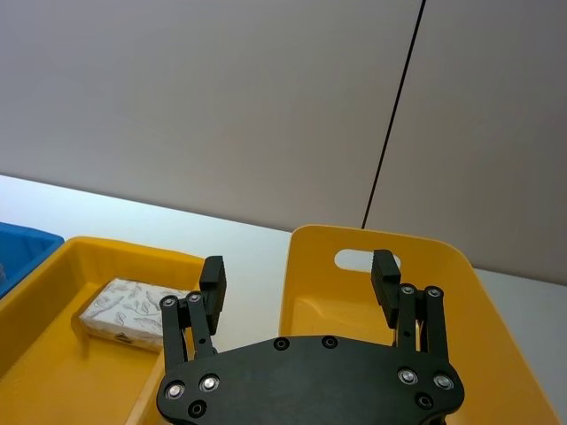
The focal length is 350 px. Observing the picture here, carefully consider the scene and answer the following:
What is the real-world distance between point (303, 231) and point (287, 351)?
28.4 centimetres

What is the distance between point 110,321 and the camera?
35.6 centimetres

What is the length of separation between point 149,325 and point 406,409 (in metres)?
0.319

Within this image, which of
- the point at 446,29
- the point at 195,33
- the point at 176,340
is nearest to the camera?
the point at 176,340

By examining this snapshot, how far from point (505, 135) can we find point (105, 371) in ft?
1.806

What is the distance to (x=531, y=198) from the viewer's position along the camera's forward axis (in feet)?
1.622

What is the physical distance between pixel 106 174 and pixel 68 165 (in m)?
0.071

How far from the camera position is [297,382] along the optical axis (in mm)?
109

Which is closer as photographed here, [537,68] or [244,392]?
[244,392]

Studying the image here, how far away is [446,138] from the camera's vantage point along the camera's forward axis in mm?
472

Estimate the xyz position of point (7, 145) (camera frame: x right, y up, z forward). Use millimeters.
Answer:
(-488, 117, 605)

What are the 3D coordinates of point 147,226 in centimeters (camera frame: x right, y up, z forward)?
(-21.9, -2.3, 55.2)

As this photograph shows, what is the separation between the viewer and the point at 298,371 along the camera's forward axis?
11.2 centimetres

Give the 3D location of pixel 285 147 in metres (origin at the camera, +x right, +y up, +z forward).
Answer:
(0.001, 0.097, 0.522)

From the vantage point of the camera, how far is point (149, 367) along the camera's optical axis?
35.7 cm

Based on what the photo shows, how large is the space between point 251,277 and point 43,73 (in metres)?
0.439

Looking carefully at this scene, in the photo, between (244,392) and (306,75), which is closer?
(244,392)

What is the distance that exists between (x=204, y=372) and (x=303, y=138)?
1.410 feet

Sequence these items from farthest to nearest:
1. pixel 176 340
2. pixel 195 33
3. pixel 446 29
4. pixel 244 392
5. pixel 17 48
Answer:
1. pixel 17 48
2. pixel 195 33
3. pixel 446 29
4. pixel 176 340
5. pixel 244 392

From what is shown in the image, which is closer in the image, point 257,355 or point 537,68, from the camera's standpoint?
point 257,355

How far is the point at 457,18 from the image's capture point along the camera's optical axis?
0.394 metres

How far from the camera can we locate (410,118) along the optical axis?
18.35 inches

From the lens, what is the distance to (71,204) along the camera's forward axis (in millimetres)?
569
